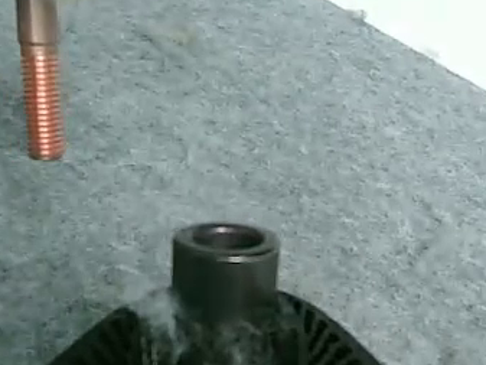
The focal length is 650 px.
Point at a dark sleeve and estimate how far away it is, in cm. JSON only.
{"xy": [222, 320], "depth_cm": 10.9}
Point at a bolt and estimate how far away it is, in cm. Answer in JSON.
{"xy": [39, 69], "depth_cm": 16.3}
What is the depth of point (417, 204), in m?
0.341
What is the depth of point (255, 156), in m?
0.334
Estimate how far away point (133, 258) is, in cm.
26.2
